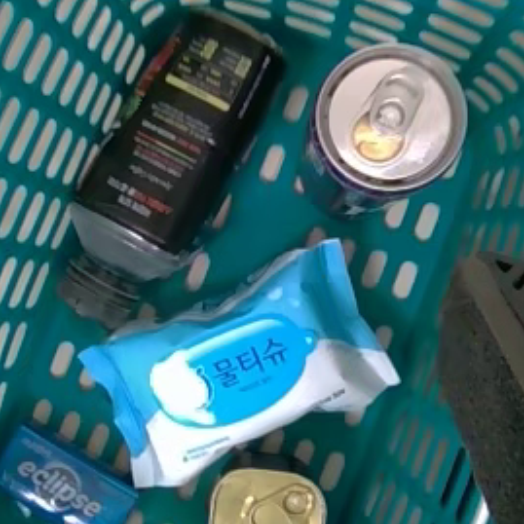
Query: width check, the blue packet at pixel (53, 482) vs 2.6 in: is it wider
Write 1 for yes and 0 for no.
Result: 0
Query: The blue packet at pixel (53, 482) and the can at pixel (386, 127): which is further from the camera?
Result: blue packet
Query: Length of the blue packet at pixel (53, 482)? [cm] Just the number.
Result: 7.5
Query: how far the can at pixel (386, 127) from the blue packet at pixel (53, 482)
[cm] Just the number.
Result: 26.5
